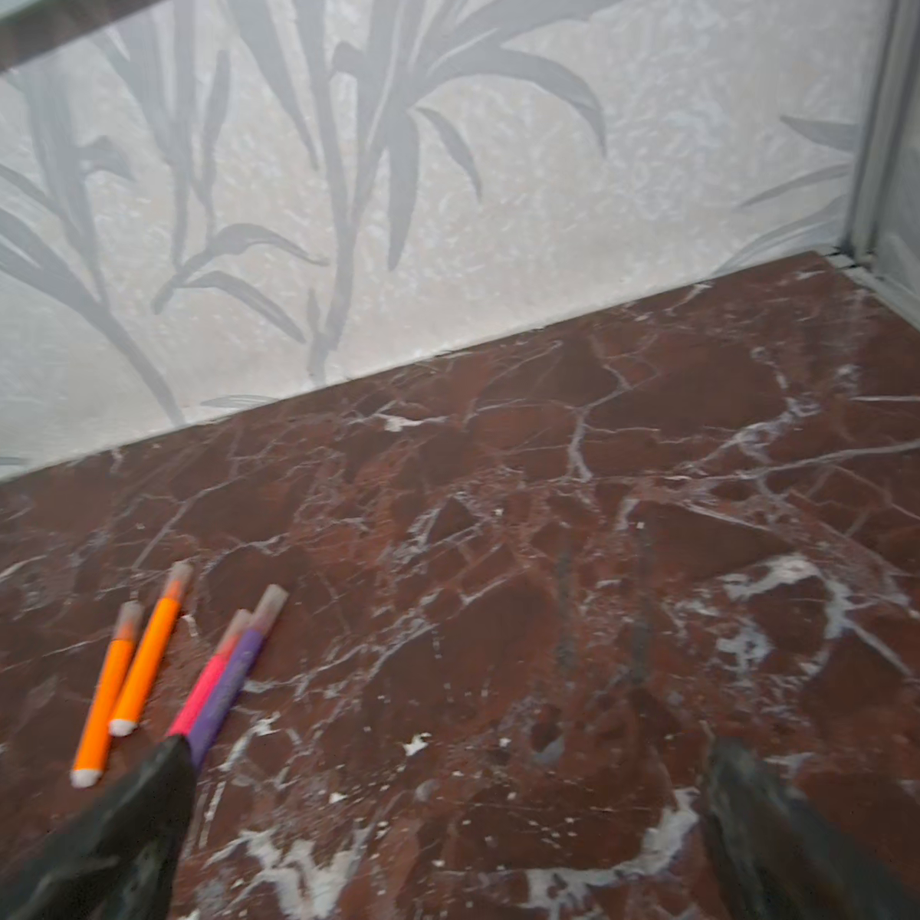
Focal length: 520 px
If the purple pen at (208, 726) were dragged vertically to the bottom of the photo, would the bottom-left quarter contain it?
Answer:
yes
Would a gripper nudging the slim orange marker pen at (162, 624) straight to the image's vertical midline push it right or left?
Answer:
right
